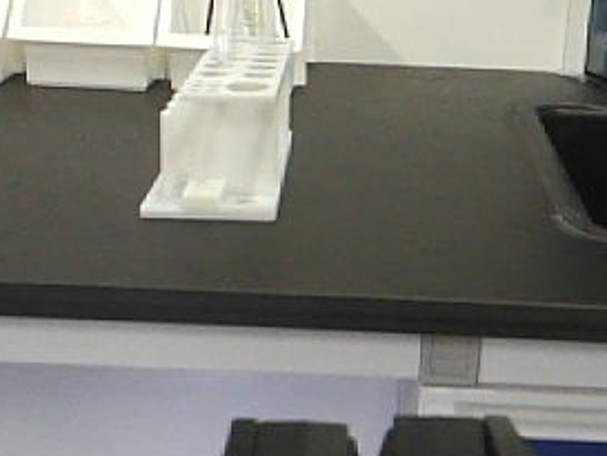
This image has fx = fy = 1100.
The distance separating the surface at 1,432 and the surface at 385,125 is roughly 492 mm.
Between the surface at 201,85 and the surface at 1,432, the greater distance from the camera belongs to the surface at 1,432.
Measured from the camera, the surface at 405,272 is 729 mm away.
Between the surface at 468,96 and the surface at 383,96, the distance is 96 mm.
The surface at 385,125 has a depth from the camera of 1089 mm.
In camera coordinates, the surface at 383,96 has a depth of 1218 mm.
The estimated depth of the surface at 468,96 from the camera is 1228 mm.
